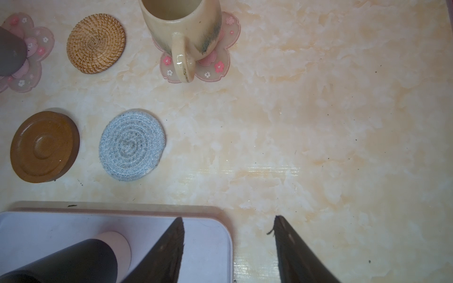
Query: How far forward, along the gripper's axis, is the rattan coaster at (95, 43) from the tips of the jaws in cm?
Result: 26.2 cm from the fingertips.
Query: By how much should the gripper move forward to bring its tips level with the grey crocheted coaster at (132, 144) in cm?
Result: Roughly 15.8 cm ahead of the tips.
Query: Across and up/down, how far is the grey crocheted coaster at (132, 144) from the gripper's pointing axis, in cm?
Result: Go 14.9 cm left and 3.8 cm down.
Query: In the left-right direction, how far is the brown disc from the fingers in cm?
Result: It's 30.1 cm left.
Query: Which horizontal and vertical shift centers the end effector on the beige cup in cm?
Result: Adjust 5.1 cm left and 11.2 cm up.
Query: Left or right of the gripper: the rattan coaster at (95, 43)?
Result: I'd say left.
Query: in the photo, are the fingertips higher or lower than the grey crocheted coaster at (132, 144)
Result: In the photo, the fingertips appear lower than the grey crocheted coaster at (132, 144).
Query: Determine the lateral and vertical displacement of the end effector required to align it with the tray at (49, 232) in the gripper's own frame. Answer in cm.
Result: It's 27.5 cm left and 15.0 cm down in the gripper's frame.
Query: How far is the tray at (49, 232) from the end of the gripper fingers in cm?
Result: 32.8 cm, roughly.
